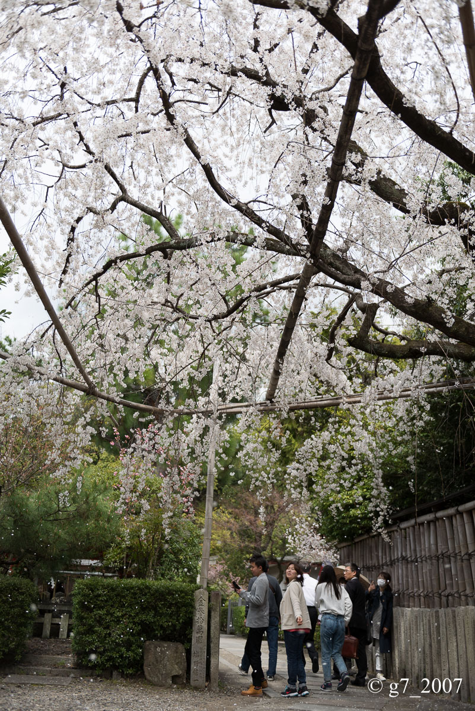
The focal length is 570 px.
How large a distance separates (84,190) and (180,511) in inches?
300

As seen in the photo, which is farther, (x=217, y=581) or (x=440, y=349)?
(x=217, y=581)

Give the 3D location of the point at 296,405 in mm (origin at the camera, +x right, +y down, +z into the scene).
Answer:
(726, 619, 7062)

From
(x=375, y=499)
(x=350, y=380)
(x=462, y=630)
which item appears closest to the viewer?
(x=462, y=630)

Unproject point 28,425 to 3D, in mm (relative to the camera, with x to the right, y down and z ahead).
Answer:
(-3102, 1041, 8469)

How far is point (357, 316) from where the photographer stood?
7.91 metres

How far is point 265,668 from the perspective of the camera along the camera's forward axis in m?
8.86

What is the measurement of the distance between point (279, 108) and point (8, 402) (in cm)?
437

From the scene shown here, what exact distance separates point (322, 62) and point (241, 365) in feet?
14.1

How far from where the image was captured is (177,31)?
4914mm

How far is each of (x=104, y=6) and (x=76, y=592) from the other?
6.28 meters

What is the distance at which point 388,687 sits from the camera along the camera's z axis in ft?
21.9

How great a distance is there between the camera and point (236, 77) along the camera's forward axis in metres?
5.38

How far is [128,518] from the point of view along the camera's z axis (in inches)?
404

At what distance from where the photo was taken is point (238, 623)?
55.8 feet

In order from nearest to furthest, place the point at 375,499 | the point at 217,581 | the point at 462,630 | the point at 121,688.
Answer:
1. the point at 462,630
2. the point at 121,688
3. the point at 375,499
4. the point at 217,581

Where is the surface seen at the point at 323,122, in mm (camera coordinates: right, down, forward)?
(821, -2221, 5453)

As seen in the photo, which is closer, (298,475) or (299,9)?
(299,9)

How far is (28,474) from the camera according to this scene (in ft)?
27.7

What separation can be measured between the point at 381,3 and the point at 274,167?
2468mm

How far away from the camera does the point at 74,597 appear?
7.10m

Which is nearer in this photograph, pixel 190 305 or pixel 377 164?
pixel 377 164

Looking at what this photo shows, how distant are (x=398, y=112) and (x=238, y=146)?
2528 millimetres
